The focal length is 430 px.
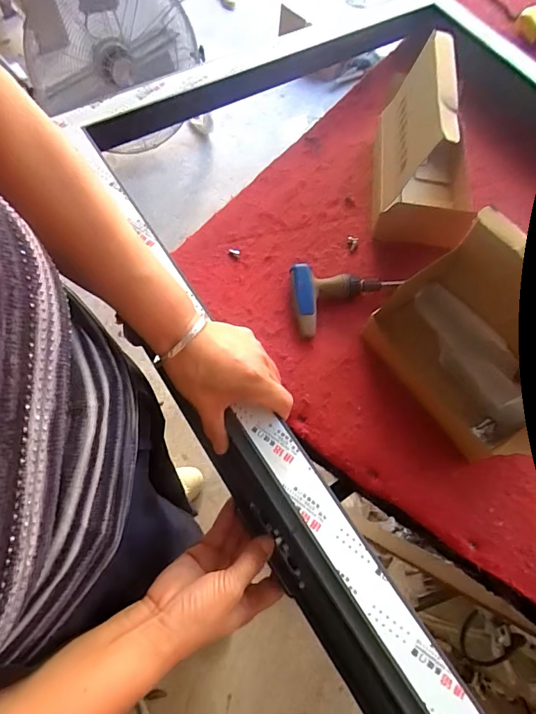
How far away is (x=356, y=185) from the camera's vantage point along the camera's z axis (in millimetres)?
595

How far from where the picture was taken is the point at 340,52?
2.256ft

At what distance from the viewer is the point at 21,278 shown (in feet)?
0.56

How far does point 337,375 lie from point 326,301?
0.302 feet

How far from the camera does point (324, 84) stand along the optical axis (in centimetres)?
176.2

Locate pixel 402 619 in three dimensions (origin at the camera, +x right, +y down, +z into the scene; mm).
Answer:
(106, 208, 337)

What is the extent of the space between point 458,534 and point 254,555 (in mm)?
209

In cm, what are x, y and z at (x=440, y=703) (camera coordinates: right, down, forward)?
(12.8, 25.7, 31.6)

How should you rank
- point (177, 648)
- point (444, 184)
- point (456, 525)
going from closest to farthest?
point (177, 648), point (456, 525), point (444, 184)

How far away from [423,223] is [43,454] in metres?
0.49

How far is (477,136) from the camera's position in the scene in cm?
65.8

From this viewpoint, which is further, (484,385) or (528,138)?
(528,138)

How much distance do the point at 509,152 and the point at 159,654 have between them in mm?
788

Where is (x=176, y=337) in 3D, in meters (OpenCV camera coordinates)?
(-0.076, -0.016, 0.354)

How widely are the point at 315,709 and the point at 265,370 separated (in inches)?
42.46

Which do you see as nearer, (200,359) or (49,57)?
(200,359)

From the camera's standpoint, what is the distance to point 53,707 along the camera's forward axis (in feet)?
0.88

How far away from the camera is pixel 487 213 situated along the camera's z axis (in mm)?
392

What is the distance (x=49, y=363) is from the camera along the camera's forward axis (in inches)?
7.03

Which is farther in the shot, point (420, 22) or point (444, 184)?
point (420, 22)

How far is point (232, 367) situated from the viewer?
35.8 cm

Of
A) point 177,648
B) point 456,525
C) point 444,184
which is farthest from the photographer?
point 444,184

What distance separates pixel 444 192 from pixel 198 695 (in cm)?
119.6
